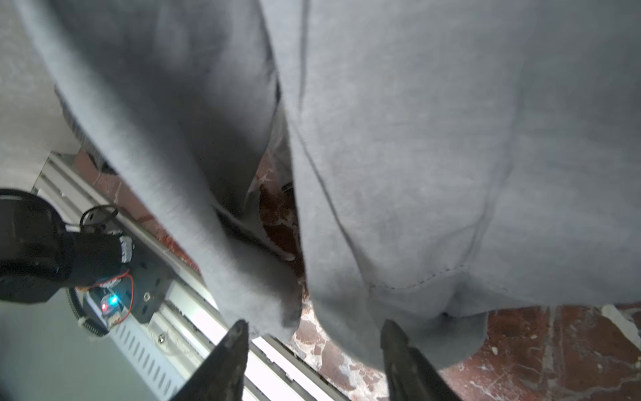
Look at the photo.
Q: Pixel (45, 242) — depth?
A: 0.222 meters
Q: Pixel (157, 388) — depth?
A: 0.266 meters
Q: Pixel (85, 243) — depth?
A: 0.267 meters
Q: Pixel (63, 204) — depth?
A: 0.410 meters
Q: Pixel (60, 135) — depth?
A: 0.454 meters
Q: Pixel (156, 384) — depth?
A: 0.267 meters
